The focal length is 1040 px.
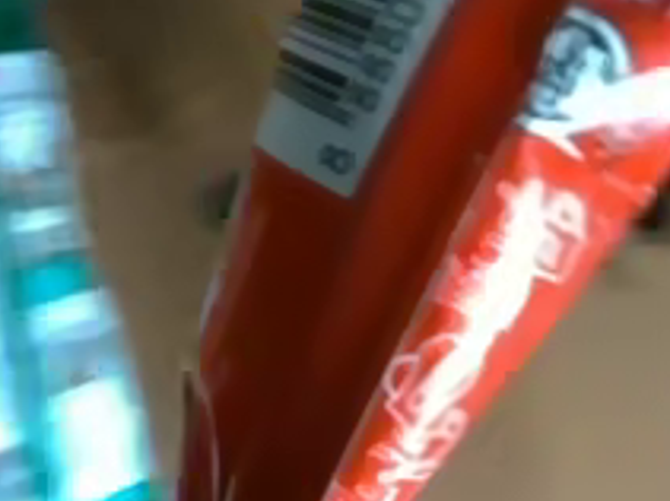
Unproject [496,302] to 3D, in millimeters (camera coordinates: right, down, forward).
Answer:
(10, 3, 69)

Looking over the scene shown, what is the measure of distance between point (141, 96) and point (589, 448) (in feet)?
2.158

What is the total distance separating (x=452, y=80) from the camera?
6.6cm

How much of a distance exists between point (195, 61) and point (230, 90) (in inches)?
1.63

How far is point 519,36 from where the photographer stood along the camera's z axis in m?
0.064

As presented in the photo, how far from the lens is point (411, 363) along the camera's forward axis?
0.069 m

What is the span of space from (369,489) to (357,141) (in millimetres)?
24

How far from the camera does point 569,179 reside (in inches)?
2.64

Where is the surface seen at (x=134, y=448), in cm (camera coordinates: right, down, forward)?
(-11.6, 11.4, 58.6)

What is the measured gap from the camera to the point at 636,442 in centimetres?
106.5

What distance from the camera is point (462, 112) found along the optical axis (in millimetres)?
66

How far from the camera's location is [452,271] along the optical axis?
67mm

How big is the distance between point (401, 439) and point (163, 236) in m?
0.581

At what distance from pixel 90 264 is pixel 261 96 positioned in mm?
235

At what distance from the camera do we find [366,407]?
0.227ft

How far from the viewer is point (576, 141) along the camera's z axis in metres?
0.066

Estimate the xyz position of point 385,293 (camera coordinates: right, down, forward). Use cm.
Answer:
(0.3, 0.3, 6.8)
